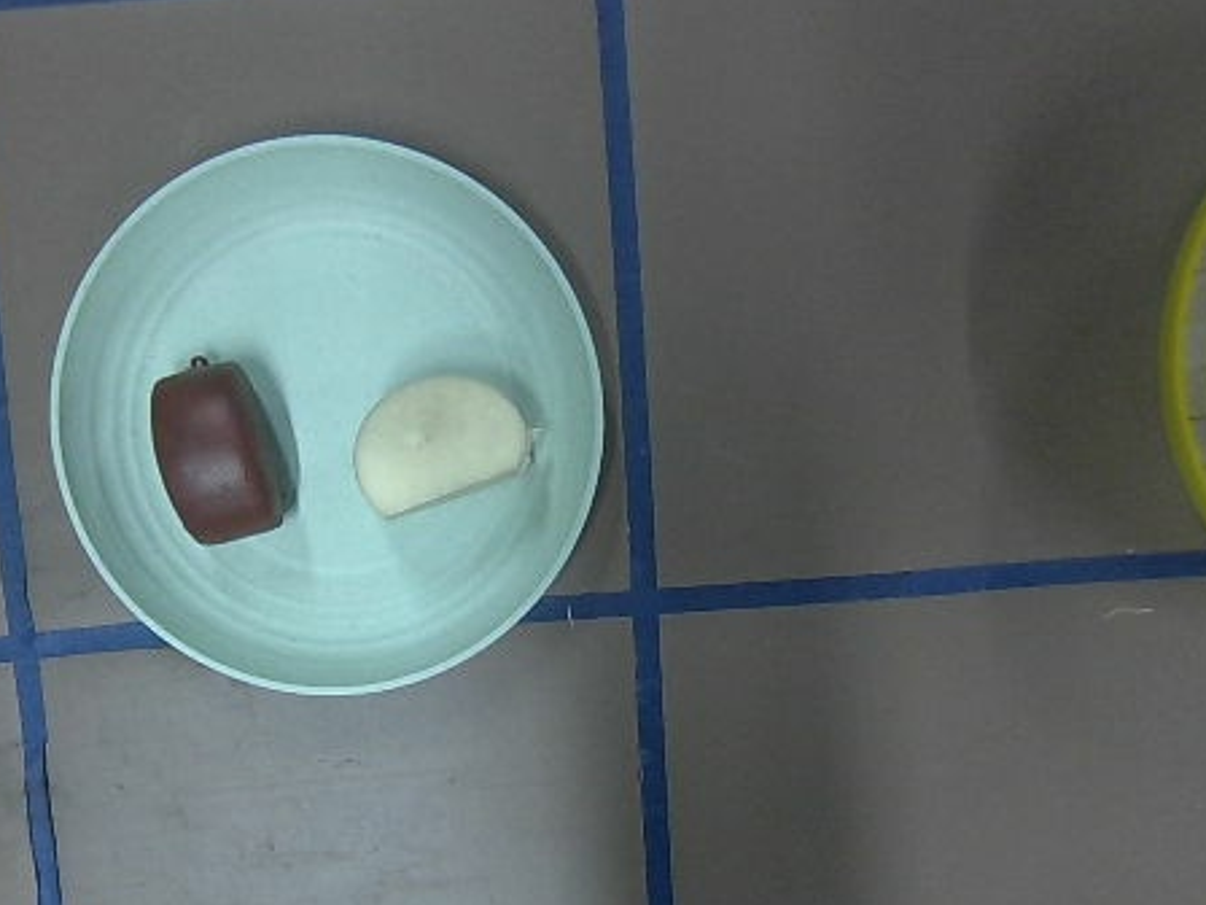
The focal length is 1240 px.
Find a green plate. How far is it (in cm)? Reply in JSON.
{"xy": [348, 270], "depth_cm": 46.6}
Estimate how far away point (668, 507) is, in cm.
47.7
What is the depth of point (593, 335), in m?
0.47
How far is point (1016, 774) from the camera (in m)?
0.49
